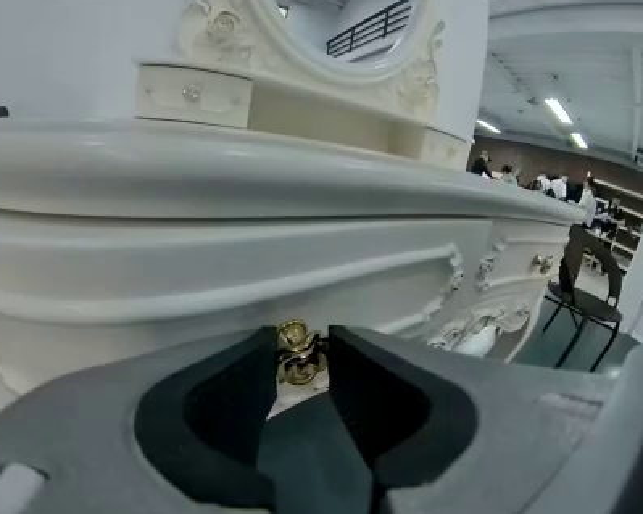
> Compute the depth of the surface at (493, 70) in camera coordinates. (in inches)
99.3 in
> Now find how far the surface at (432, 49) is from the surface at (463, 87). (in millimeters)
204 mm
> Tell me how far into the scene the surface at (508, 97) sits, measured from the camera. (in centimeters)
302.6 cm
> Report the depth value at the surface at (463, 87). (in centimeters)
60.1 cm
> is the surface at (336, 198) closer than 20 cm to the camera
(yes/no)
yes
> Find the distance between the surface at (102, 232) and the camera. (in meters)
0.067 m
